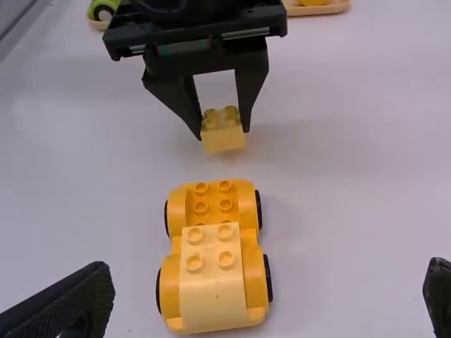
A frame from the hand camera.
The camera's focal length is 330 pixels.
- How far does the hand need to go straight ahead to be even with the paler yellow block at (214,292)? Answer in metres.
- 0.045 metres
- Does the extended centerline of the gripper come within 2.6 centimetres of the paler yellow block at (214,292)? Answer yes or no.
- No
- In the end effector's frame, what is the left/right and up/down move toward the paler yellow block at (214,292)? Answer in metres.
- Left 0.026 metres / down 0.056 metres
